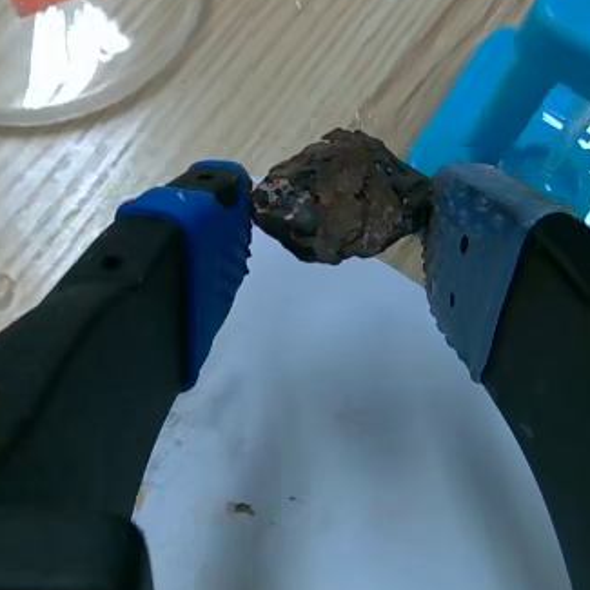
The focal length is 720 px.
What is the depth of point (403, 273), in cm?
16.3
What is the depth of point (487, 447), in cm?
14.7
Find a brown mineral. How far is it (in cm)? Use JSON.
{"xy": [340, 195], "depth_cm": 12.2}
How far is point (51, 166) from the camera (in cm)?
17.2
